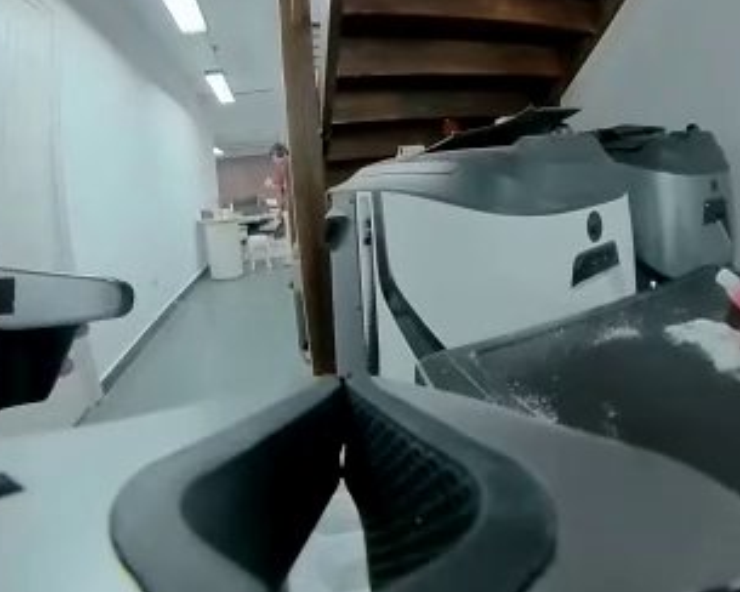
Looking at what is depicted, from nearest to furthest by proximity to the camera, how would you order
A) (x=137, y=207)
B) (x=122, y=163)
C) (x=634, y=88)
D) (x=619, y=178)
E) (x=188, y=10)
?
(x=619, y=178), (x=634, y=88), (x=188, y=10), (x=122, y=163), (x=137, y=207)

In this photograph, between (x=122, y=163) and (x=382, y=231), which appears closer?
(x=382, y=231)

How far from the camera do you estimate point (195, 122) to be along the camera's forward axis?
3.79 metres

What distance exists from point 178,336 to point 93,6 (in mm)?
2399

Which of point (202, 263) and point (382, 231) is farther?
point (202, 263)

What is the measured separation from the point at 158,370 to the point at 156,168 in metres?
1.77

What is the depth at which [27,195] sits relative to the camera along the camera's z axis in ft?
3.82

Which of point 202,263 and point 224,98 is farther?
point 202,263

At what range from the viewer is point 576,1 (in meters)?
1.11

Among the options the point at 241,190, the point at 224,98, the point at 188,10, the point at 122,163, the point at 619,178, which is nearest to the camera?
the point at 619,178

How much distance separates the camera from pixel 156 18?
6.967ft

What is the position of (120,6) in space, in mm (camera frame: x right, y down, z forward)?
(-1845, -2014, 1751)

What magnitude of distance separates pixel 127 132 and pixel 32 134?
1160 mm

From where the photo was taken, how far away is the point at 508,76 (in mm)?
1409

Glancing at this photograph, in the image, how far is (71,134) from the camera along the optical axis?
1.46m

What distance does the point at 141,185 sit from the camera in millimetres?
2456

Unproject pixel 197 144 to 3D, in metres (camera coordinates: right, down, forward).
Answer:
(-2.115, -1.778, 3.879)

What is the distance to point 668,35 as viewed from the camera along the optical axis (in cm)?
89.5

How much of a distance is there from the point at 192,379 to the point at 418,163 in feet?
6.35

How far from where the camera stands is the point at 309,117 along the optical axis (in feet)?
4.81

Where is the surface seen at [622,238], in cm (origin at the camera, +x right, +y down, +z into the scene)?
(49.4, -8.9, 63.8)

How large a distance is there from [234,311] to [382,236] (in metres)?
2.73

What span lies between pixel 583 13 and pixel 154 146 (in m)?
3.24
